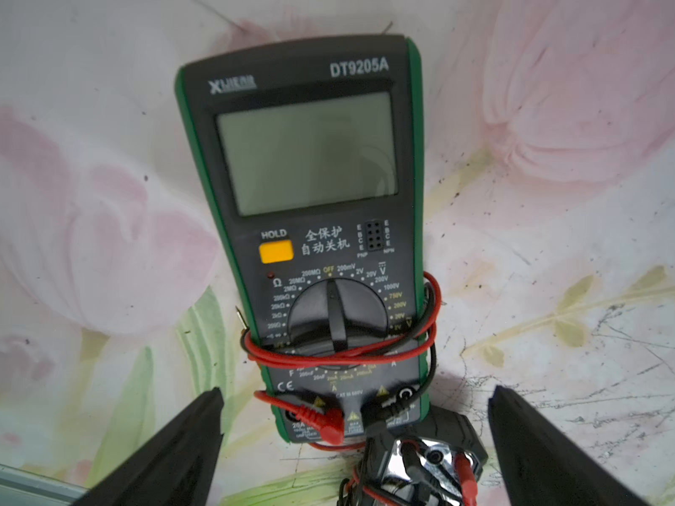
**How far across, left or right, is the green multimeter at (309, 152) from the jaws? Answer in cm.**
left by 1.8 cm

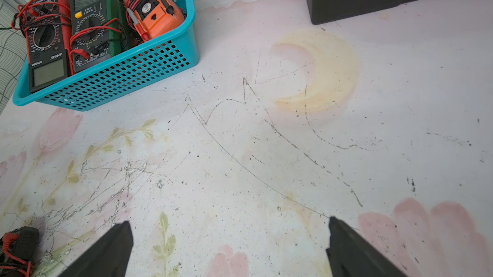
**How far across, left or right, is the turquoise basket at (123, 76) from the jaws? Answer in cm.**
left by 18.6 cm

